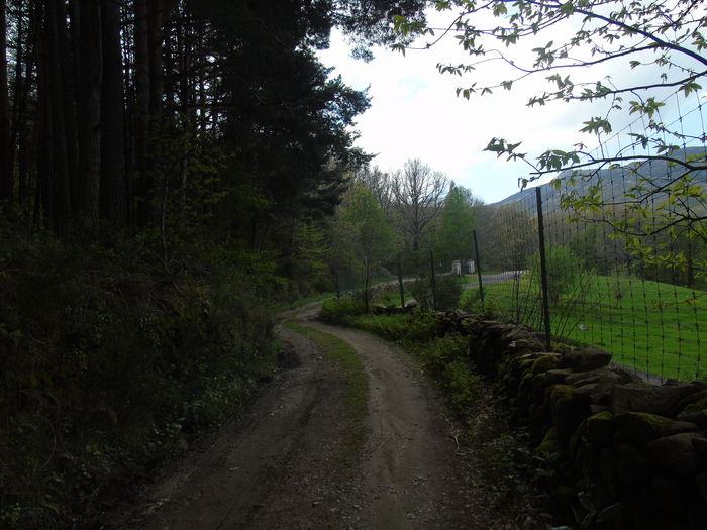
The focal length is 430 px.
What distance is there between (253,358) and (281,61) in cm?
709

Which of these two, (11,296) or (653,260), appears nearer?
(653,260)

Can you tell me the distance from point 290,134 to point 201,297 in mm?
6044

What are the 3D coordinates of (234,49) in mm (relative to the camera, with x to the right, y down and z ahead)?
(-3027, -5488, 11078)

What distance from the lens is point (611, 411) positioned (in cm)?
284

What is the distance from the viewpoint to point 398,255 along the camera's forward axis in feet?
51.1

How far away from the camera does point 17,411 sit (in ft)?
11.8

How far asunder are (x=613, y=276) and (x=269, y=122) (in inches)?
360

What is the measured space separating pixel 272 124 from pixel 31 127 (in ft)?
41.6

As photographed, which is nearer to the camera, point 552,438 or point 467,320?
point 552,438

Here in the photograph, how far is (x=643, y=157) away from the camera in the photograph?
251 cm

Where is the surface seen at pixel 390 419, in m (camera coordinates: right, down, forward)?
(0.48, 2.02, 5.68)

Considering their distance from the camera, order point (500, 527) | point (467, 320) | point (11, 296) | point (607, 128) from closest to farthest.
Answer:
point (607, 128)
point (500, 527)
point (11, 296)
point (467, 320)

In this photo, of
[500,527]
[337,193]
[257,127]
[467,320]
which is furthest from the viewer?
[337,193]

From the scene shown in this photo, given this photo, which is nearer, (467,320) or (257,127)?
(467,320)

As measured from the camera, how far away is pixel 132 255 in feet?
22.0

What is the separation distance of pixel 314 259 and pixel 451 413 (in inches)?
972

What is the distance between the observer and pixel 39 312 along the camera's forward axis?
4.31 meters

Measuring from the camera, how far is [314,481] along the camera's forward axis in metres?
4.11

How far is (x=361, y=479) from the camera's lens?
13.5 feet

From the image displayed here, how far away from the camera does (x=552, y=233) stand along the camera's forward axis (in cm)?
590

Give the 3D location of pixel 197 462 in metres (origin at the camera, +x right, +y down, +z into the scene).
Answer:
(-1.65, 2.09, 4.58)

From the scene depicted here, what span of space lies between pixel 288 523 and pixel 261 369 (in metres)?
4.83
